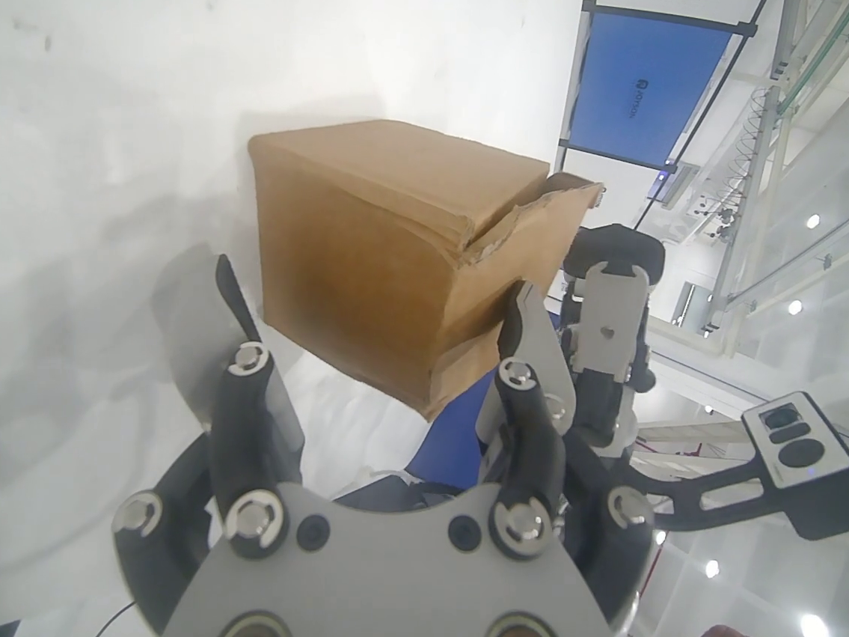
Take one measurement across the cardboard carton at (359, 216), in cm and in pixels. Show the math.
Physical size: about 9.5 cm
Edges: (252, 158), (505, 296)
Size in the image = sqrt((505 - 252)^2 + (296 - 158)^2) = 288 px
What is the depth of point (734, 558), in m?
4.630
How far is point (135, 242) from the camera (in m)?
0.097
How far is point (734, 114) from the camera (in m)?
4.591
